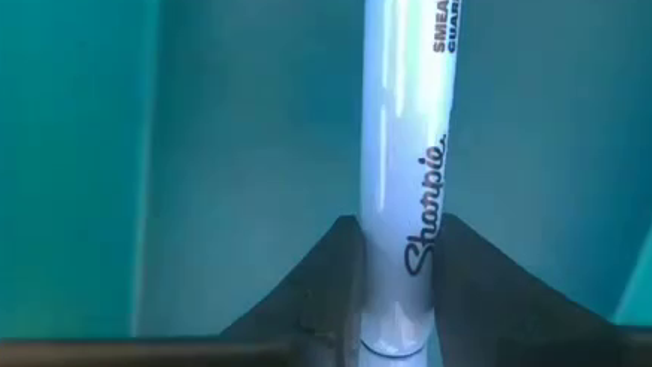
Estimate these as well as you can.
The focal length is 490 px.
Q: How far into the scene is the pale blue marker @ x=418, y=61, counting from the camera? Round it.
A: 0.08 m.
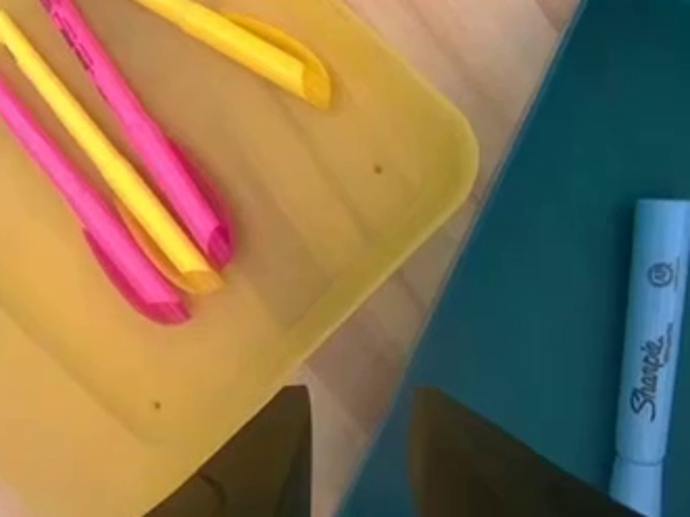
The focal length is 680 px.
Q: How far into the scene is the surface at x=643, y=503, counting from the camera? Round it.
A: 0.25 m.
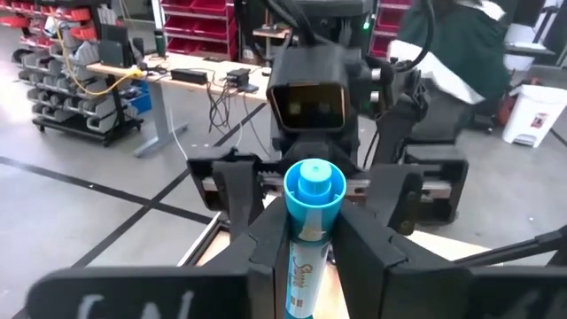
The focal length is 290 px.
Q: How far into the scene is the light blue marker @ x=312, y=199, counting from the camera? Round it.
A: 0.09 m.
